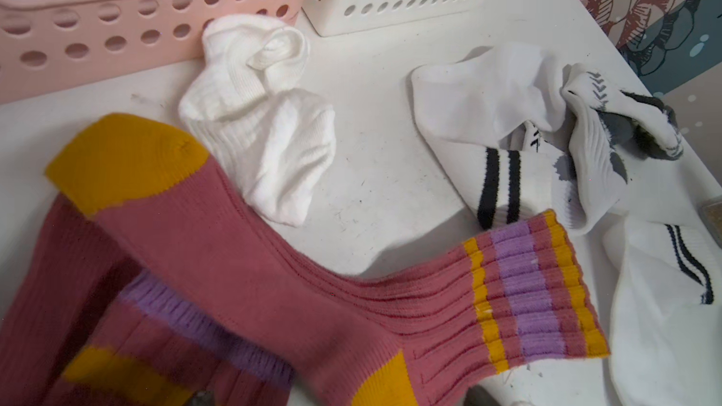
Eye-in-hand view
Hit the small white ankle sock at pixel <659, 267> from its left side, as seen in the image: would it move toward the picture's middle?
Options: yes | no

no

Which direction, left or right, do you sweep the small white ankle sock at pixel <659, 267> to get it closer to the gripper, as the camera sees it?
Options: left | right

left

